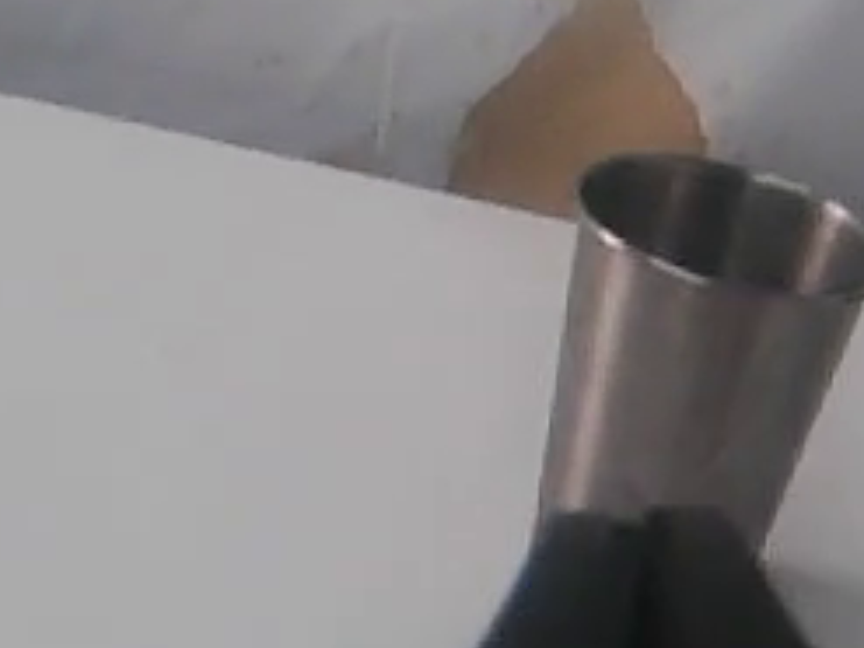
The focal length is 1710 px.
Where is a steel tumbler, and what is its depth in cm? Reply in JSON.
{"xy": [708, 334], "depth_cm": 42.3}
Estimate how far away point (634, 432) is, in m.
0.443
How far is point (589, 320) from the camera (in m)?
0.445
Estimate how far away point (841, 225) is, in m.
0.486
